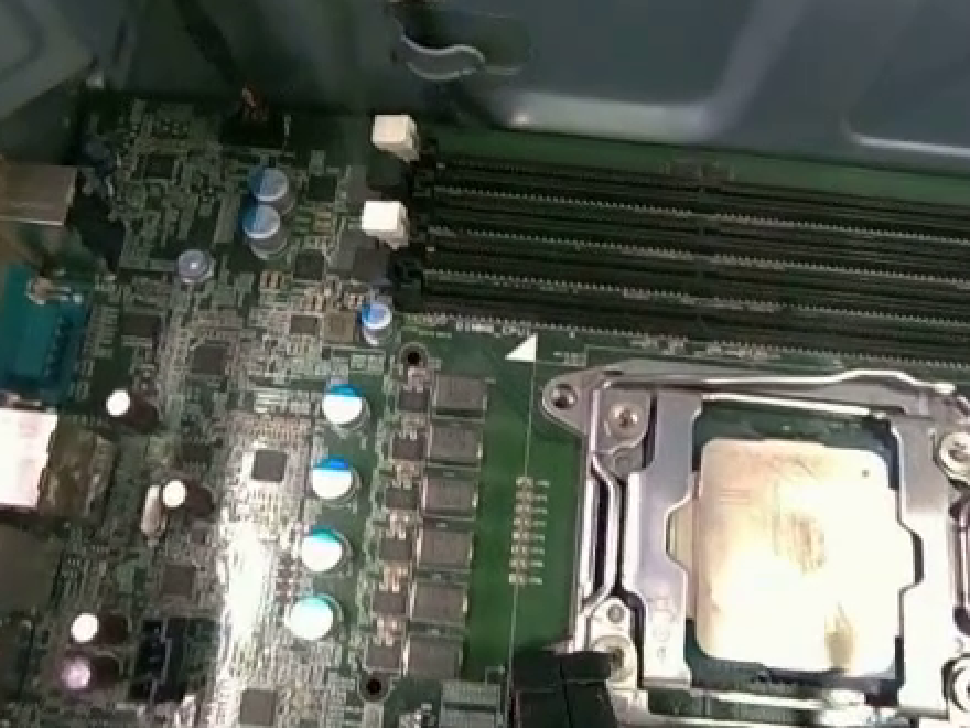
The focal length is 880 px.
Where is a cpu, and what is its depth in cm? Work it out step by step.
Position in the image: (796, 552)
Edges: (680, 545), (914, 568)
Size in pixels = √((914 - 680)² + (568 - 545)²) = 235 px
Actual size ≈ 4.7 cm
Depth = focal length · actual size / size in pixels = 880 · 4.7 / 235 = 17.6 cm
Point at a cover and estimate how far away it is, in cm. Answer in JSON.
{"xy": [960, 543], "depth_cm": 17.4}
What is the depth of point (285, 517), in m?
0.175
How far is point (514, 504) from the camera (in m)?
0.177
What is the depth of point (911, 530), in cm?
17.3
